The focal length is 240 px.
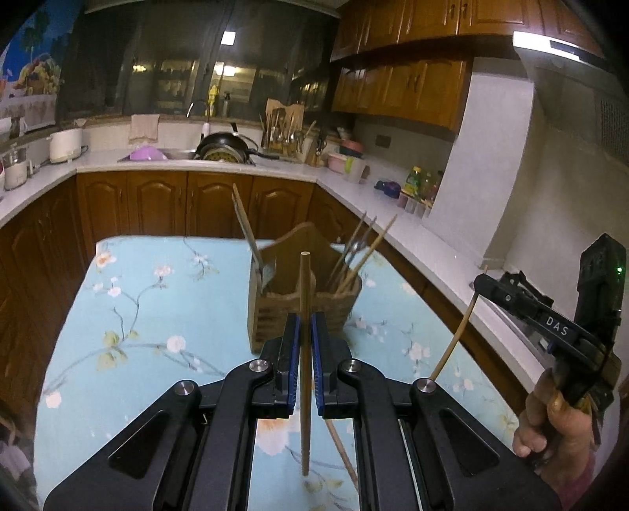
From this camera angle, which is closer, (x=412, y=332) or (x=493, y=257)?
(x=412, y=332)

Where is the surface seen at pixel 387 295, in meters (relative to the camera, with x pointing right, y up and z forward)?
(0.205, -0.090, 0.556)

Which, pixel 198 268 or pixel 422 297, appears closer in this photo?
pixel 198 268

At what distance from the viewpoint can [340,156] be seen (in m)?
1.579

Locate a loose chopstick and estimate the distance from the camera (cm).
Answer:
[342,448], 23.2 cm

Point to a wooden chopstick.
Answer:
(304, 283)

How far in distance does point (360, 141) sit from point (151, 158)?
1594 millimetres

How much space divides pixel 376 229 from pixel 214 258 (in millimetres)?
577

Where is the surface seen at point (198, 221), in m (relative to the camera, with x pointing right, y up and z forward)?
(-0.584, 0.203, 1.261)

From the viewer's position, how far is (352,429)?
26.0 cm

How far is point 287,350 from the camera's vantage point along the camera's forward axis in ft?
0.279

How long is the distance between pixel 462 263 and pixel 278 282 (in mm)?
716

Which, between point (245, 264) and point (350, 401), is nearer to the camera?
point (350, 401)

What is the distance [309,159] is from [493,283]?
1695mm

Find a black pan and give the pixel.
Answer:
(219,139)

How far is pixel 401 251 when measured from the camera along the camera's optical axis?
0.734 meters

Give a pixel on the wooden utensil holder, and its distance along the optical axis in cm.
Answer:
(271, 314), 30.8 cm

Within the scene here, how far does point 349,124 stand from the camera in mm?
1883

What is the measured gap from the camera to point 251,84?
4.869 ft

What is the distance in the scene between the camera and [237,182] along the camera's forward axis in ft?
3.992

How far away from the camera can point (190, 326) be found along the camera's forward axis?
0.352 m

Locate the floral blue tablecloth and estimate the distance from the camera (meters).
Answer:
(157,314), 0.347 meters
